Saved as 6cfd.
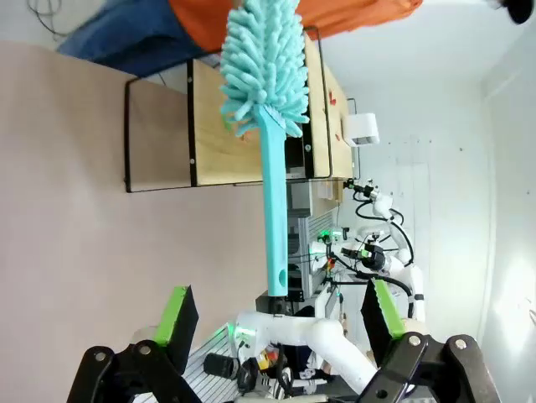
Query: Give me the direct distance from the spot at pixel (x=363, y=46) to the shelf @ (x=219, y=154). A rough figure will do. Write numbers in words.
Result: Two thousand six hundred eighty-three millimetres.
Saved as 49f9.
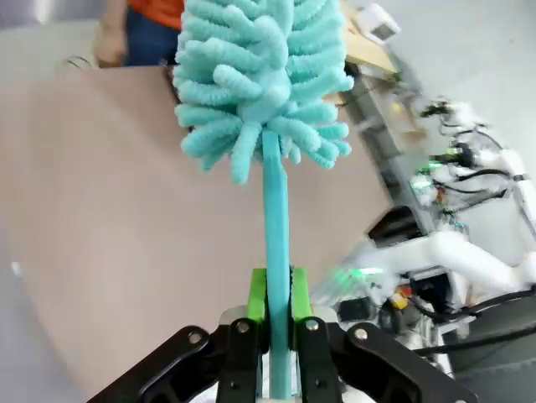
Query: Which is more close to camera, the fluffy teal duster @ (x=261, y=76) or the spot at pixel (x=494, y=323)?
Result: The fluffy teal duster @ (x=261, y=76).
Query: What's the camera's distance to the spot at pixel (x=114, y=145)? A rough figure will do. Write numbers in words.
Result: Four hundred eighty-two millimetres.
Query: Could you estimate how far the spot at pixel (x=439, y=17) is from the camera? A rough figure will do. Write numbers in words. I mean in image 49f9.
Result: Two thousand five hundred ninety-three millimetres.
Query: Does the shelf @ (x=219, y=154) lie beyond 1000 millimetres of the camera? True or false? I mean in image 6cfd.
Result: False.
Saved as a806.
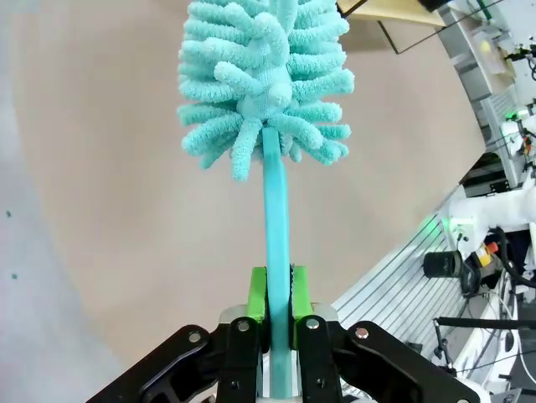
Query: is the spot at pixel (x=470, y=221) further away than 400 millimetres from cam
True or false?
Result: True.
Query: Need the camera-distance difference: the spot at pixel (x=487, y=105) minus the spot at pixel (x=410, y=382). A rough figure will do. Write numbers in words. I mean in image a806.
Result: One thousand four hundred twelve millimetres.
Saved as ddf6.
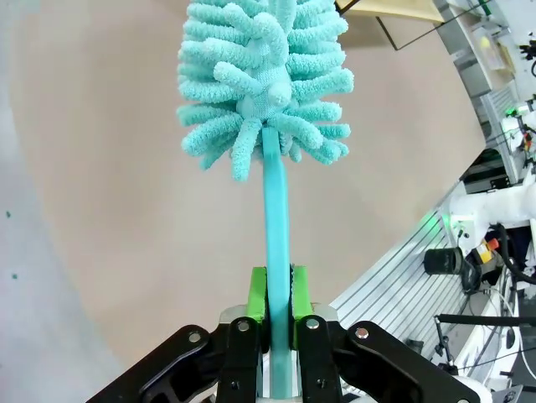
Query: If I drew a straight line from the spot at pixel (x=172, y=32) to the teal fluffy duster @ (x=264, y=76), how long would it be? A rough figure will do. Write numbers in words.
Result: Three hundred seventy-one millimetres.
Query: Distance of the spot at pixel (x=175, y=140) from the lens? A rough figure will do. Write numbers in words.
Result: Three hundred seventy-five millimetres.
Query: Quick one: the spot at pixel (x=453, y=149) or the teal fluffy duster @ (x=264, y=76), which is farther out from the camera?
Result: The spot at pixel (x=453, y=149).
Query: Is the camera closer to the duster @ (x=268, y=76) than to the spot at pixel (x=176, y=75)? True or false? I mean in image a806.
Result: True.
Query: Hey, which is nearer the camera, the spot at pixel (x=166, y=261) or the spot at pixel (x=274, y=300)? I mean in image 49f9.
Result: The spot at pixel (x=274, y=300).
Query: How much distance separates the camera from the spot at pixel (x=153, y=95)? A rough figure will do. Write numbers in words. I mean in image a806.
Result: Three hundred sixty-eight millimetres.
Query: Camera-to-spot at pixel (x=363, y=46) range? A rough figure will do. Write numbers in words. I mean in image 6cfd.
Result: Two thousand five hundred thirty-seven millimetres.
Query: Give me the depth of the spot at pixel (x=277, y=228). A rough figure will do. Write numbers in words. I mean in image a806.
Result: One hundred twenty-five millimetres.
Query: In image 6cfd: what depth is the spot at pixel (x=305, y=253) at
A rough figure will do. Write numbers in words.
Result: Two thousand one hundred fifty-nine millimetres.
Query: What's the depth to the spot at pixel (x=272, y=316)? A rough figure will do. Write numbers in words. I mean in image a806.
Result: One hundred twenty-two millimetres.
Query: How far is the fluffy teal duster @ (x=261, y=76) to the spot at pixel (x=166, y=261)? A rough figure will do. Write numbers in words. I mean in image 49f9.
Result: Four hundred thirty-four millimetres.
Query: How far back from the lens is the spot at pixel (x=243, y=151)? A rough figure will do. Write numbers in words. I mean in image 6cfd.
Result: Five hundred eighty-three millimetres.
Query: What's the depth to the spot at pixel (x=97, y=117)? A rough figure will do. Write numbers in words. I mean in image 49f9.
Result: Four hundred sixty-nine millimetres.
